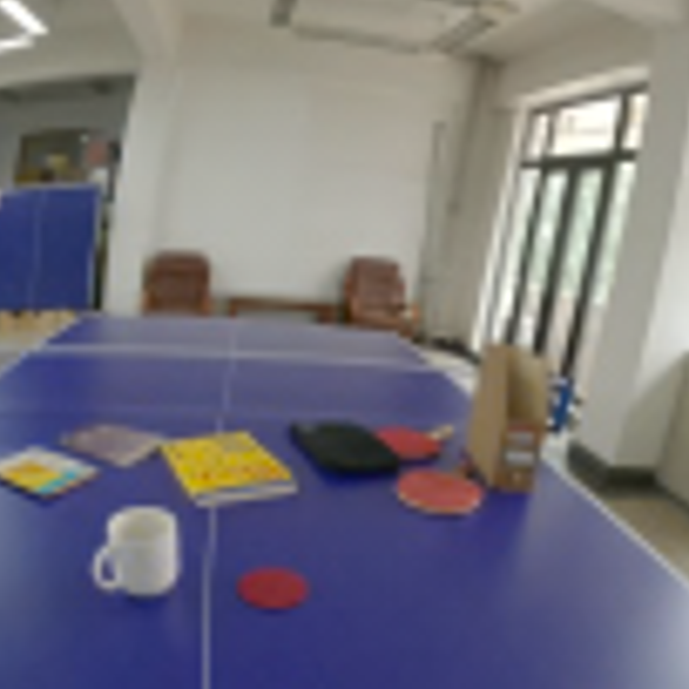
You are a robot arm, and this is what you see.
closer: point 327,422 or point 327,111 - point 327,422
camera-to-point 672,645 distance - 63 cm
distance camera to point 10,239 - 583 cm
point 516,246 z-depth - 620 cm
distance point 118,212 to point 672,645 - 631 cm
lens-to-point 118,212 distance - 591 cm
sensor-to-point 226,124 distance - 626 cm
